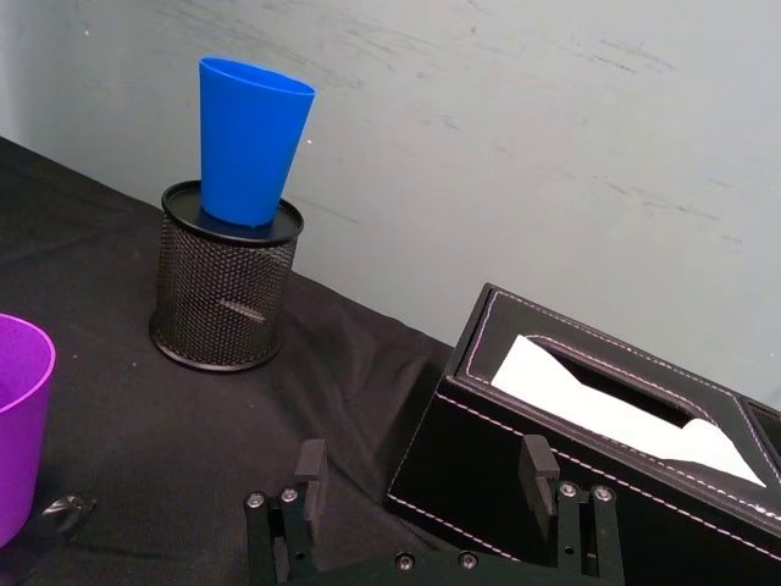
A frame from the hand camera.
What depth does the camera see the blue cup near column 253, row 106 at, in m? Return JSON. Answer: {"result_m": 0.243}
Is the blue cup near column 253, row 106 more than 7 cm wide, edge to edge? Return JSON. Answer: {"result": false}
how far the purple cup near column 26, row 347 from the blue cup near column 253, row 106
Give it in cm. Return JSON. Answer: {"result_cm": 14.9}
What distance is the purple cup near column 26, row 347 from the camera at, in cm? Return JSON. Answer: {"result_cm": 19.1}
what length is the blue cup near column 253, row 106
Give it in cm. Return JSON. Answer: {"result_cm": 9.3}
